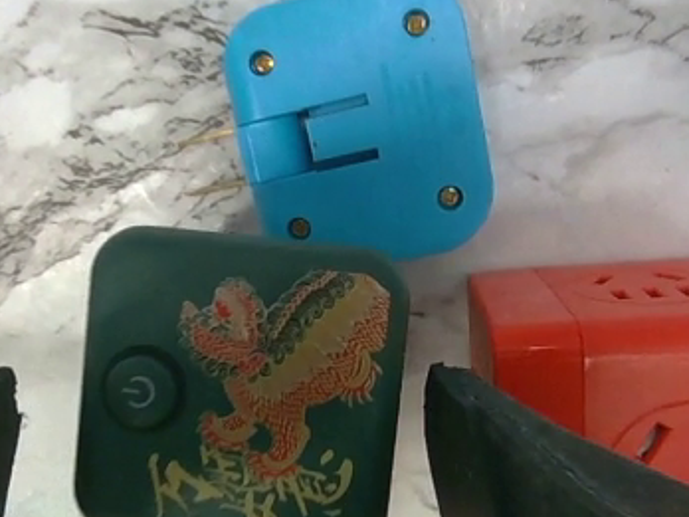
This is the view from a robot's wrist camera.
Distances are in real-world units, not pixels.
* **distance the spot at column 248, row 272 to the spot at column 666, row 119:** 116 millimetres
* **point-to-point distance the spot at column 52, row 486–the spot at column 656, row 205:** 183 millimetres
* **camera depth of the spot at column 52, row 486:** 222 millimetres
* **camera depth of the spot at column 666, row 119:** 192 millimetres
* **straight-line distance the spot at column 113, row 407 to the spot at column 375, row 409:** 45 millimetres
